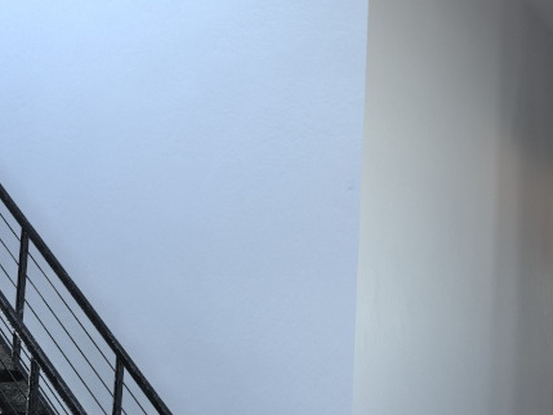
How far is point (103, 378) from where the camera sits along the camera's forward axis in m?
5.08

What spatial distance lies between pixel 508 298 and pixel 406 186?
1784 millimetres

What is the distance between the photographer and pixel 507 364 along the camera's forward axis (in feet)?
21.6

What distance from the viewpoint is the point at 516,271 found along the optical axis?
22.2 ft

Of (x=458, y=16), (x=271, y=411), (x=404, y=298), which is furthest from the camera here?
(x=458, y=16)

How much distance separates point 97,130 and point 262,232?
100 cm

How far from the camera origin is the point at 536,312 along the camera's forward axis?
7211mm

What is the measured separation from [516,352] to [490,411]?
60cm

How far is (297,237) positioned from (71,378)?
128 cm

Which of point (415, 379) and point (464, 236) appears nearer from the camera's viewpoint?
point (415, 379)

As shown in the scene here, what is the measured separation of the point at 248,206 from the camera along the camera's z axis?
4865 mm

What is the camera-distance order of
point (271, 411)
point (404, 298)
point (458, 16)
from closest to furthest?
point (271, 411), point (404, 298), point (458, 16)

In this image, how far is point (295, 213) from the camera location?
15.6 feet

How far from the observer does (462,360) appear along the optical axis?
583 centimetres

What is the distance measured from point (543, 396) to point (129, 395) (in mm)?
3311

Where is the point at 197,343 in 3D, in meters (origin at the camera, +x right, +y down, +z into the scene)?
(-0.34, 0.58, 4.89)

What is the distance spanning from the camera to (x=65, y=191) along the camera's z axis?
531 centimetres

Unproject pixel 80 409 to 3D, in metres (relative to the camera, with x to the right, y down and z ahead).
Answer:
(-0.71, 0.73, 4.10)

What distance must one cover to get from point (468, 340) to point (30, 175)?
2.37 meters

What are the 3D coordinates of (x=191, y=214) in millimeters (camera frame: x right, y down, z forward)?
(-373, 31, 4986)

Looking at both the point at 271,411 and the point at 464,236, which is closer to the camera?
the point at 271,411

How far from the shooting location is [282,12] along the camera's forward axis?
4.90m
